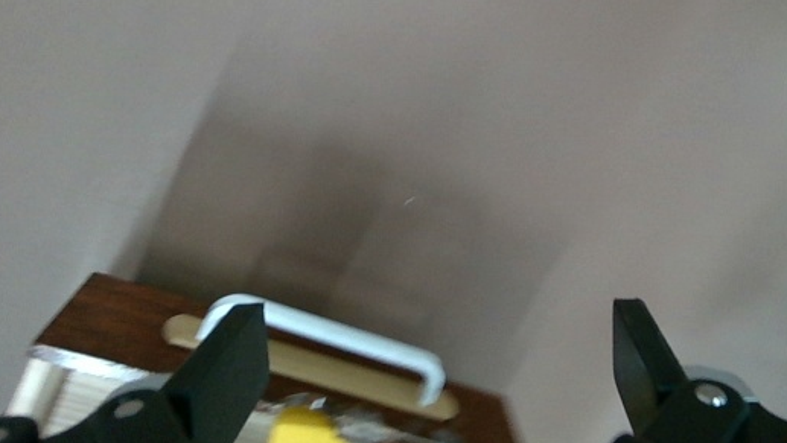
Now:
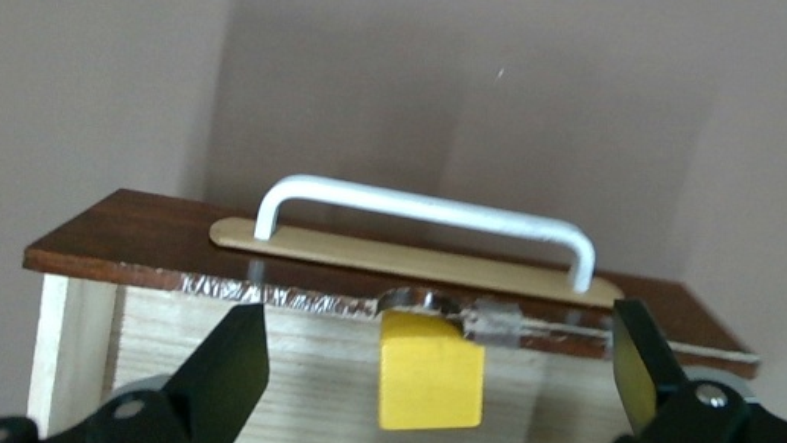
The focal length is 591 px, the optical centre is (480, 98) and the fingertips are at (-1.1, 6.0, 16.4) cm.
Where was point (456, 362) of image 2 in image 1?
out of view
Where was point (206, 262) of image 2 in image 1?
[162, 361]
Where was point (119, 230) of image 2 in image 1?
[98, 323]
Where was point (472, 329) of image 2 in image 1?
[344, 432]
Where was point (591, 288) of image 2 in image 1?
[433, 402]
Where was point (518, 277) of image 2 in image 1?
[383, 387]
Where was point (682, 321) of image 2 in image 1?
[492, 435]
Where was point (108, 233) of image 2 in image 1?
[90, 326]
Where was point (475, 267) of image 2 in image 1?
[354, 375]
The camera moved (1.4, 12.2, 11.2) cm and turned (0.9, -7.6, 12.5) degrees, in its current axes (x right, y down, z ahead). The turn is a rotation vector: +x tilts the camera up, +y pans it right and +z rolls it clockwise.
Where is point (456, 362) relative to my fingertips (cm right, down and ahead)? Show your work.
Match in image 1: out of view, so can't triangulate
Depth by eye ≈ 27.1 cm
Right of the camera = (x - centre x) × depth / focal length = (456 - 480) × 27.1 / 591 = -1.1 cm
Down from the camera = (y - centre y) × depth / focal length = (362 - 98) × 27.1 / 591 = 12.1 cm
Offset = (right, down, depth) - fingertips = (-1.1, 12.1, 27.1) - (-1.1, 6.0, 16.4) = (0.0, 6.1, 10.7) cm
Between the fingers? no
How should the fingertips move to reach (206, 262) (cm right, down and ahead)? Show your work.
Match in image 1: (162, 361)
Lens distortion: small
Without the rotation = (162, 361) rotated by (-0.9, 7.6, -12.5) degrees = (315, 410)
Parallax in y = 410 - 262 = 148 px
Pixels from centre = 410 - 98 = 312 px
Depth = (focal length × move down - pixels from centre × move ahead) / parallax = (591 × 12.2 - 312 × 11.2) / 148 = (7210.2 - 3494.4) / 148 = 3715.8 / 148 = 25.1 cm
Right of the camera = (x - centre x) × depth / focal length = (206 - 480) × 25.1 / 591 = -11.6 cm
Down from the camera = (y - centre y) × depth / focal length = (262 - 98) × 25.1 / 591 = 7.0 cm
Offset = (right, down, depth) - fingertips = (-11.6, 7.0, 25.1) - (-1.1, 6.0, 16.4) = (-10.5, 1.0, 8.7) cm
Between the fingers? no
